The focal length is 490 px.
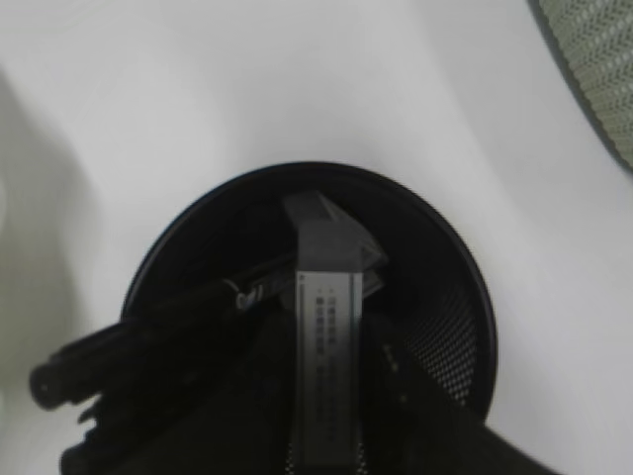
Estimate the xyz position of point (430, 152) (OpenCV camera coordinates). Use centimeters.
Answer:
(5.0, -3.0, 21.4)

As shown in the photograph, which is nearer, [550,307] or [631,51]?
[631,51]

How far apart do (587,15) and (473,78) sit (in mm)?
48

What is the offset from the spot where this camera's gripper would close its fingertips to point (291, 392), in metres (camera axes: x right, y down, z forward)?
(-0.008, 0.001, -0.017)

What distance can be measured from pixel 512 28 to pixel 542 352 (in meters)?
0.145

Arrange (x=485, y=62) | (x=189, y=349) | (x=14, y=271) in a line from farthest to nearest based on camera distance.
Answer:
(x=485, y=62) → (x=14, y=271) → (x=189, y=349)

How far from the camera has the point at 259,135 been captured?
208 mm

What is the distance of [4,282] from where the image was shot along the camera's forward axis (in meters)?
0.196

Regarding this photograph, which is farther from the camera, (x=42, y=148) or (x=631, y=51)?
(x=42, y=148)

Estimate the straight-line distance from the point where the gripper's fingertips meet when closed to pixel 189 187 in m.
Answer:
0.112

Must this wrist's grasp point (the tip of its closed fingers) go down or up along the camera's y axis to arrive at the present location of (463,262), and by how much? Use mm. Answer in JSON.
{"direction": "up", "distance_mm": 26}

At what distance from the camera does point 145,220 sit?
0.202m

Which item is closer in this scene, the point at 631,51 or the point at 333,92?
the point at 631,51

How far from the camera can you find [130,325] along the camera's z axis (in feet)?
0.308

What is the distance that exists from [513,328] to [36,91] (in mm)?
224

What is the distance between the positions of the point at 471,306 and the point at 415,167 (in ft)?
0.356

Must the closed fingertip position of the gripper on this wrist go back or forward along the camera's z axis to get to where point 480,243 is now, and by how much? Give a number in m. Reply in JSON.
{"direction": "forward", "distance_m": 0.094}

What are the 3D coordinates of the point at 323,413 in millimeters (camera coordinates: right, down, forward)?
(2, 43, 109)

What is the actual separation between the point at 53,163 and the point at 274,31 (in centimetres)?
10.7

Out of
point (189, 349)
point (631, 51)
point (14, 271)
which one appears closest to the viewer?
point (189, 349)

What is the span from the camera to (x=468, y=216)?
21.4cm

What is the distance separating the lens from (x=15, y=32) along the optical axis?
0.202 metres

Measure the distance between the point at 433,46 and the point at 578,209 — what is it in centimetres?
9.7

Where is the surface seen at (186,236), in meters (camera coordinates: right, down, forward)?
(-0.030, 0.003, 0.111)

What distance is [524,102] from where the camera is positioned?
0.220 meters

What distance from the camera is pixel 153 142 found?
20.4cm

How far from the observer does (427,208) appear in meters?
0.113
